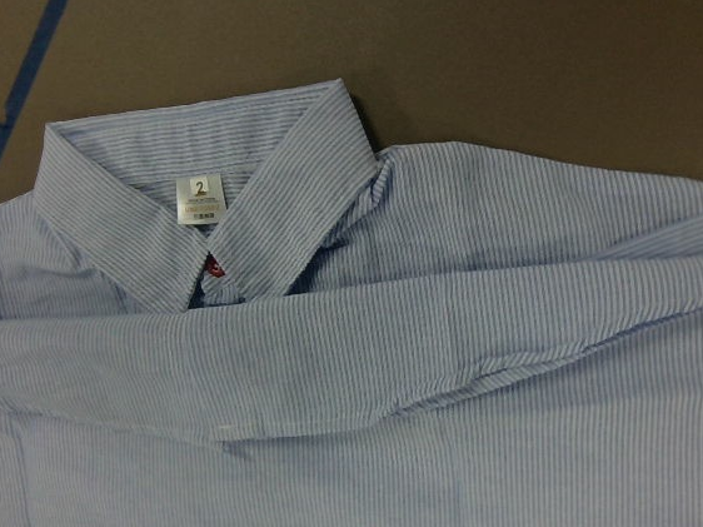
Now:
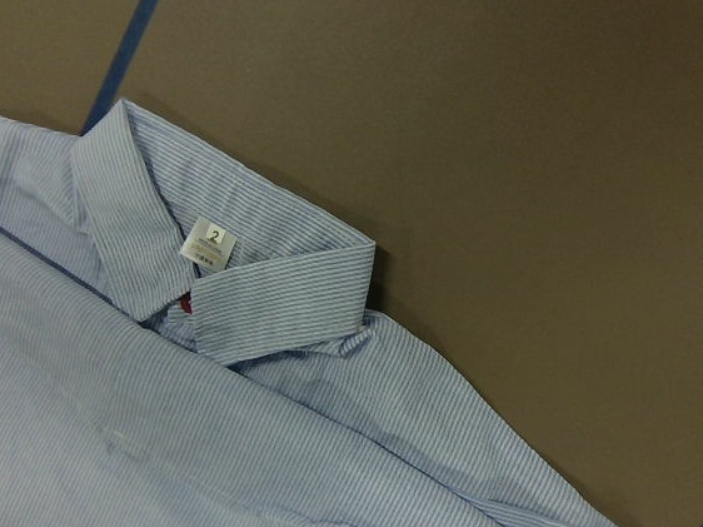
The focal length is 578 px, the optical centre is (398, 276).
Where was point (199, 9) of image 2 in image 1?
out of view
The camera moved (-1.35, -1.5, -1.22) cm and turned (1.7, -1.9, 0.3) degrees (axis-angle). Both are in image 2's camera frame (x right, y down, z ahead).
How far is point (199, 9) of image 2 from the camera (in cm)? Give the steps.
Match in image 1: out of view, so can't triangulate
Depth by eye ≈ 30.7 cm
